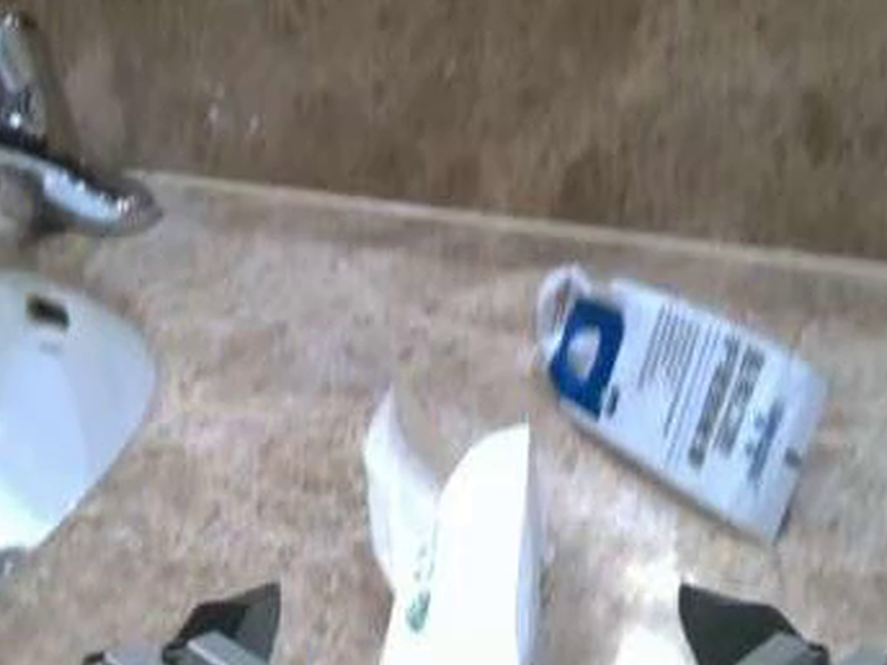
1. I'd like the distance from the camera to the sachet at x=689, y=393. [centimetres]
32.1 centimetres
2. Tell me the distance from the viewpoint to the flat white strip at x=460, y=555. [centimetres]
25.5 centimetres
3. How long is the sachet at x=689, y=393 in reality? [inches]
5.0 inches
